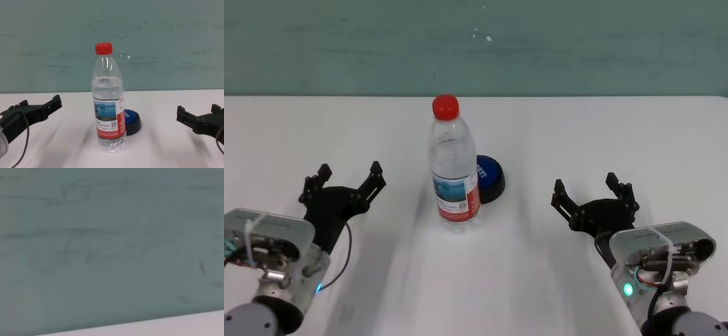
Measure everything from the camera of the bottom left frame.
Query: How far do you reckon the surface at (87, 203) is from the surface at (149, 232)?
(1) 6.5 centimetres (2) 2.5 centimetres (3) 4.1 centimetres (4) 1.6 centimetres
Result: 1
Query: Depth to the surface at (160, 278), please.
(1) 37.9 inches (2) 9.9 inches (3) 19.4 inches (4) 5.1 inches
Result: 3
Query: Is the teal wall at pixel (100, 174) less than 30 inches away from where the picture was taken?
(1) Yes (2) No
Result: 1
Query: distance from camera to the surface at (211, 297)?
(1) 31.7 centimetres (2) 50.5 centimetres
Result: 2
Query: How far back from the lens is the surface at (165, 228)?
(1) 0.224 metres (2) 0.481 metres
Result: 2
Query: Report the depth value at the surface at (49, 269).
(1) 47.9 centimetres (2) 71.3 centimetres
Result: 1
